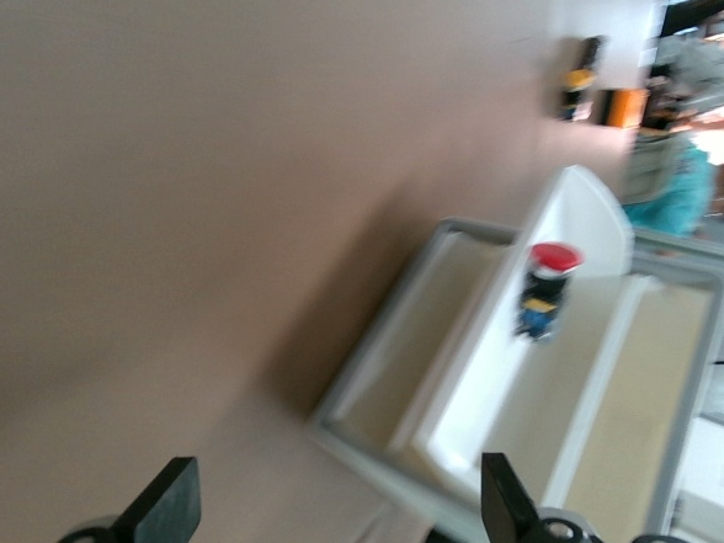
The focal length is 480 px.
For this image, is the spot at 378,164 less than 1000 mm away from the camera? Reply YES or NO. YES
Between the drawer at 478,403 and the spot at 246,35, which is nearer the lens? Reply in plain English. Between the spot at 246,35 and the drawer at 478,403, the one closer to the camera is the spot at 246,35.
Taking the spot at 67,203 as the closer one, how much farther is the spot at 548,308 in mm? Reply in plain English. The extra depth of the spot at 548,308 over the spot at 67,203 is 173 mm.
Judging by depth only, is the spot at 286,136 nearer to the viewer than the spot at 405,319? Reply YES or NO. YES
Please report the distance between the lens and the spot at 108,222. (Unit: mm) Reply in plain English. The distance between the lens and the spot at 108,222 is 255 mm.
Based on this photo, what's the distance between the drawer at 478,403 and the spot at 548,308 in mm? Reply in plain English. The actual distance between the drawer at 478,403 and the spot at 548,308 is close to 102 mm.
Judging from the image, how far is the spot at 67,203 from the spot at 405,319 in mm? Reply in plain English. The actual distance between the spot at 67,203 and the spot at 405,319 is close to 336 mm.
Taking depth into account, what's the distance between the spot at 378,164 and the spot at 246,35 in mm? Reply in plain English. The distance of the spot at 378,164 from the spot at 246,35 is about 170 mm.
